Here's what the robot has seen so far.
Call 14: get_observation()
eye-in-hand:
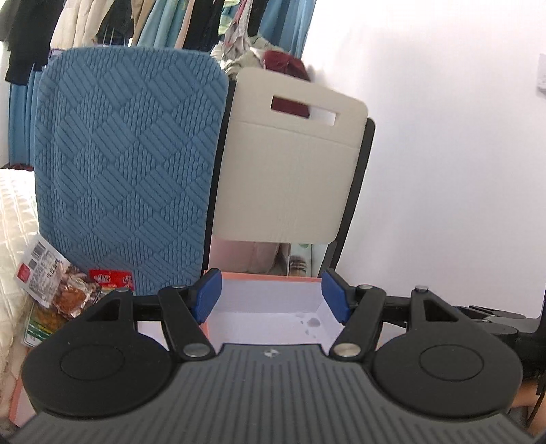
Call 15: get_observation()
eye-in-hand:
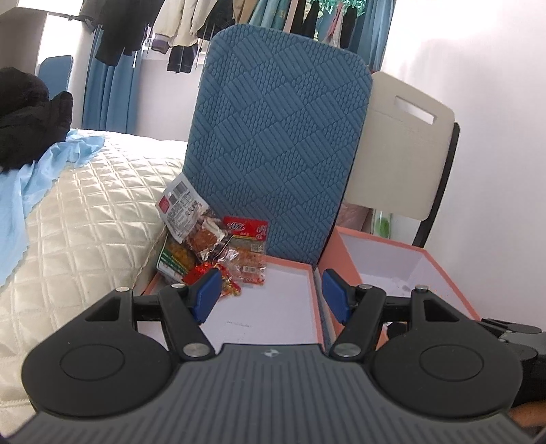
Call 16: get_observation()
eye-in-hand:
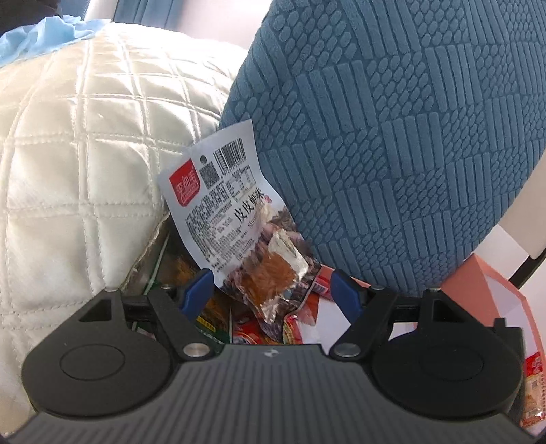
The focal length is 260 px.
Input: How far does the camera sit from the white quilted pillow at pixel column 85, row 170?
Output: 0.110 meters.
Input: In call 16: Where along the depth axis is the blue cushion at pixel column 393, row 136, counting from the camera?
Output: 0.213 meters.
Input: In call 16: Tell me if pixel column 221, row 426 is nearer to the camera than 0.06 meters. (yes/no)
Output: Yes.
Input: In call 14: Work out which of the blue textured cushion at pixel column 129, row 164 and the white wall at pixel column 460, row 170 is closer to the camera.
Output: The blue textured cushion.
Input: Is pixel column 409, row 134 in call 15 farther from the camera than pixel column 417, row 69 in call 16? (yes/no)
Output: Yes.
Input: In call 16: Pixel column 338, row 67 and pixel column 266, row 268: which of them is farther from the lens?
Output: Pixel column 266, row 268.
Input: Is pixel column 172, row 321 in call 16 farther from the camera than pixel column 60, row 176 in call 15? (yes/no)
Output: No.
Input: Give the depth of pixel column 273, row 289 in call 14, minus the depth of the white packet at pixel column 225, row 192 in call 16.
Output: 0.328 meters.
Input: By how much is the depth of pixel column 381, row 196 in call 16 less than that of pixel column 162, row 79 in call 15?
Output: 1.767 meters.
